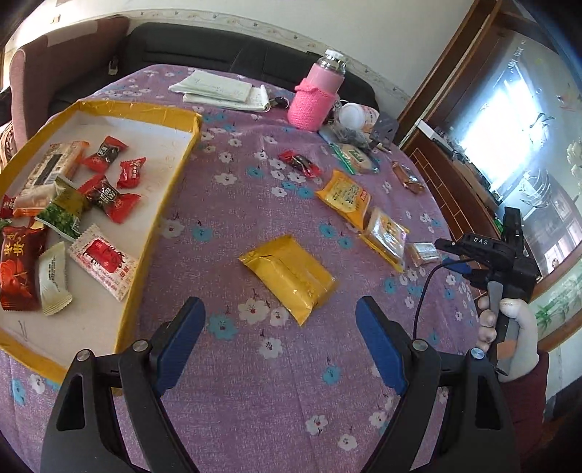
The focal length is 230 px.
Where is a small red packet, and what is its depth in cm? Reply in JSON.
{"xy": [128, 179], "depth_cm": 18.9}
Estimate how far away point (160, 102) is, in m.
0.314
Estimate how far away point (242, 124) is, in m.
0.344
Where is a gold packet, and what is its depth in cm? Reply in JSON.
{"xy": [302, 285], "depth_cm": 18.3}
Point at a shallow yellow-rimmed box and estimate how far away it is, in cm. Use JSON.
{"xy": [98, 322], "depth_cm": 11.7}
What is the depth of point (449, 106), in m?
0.977
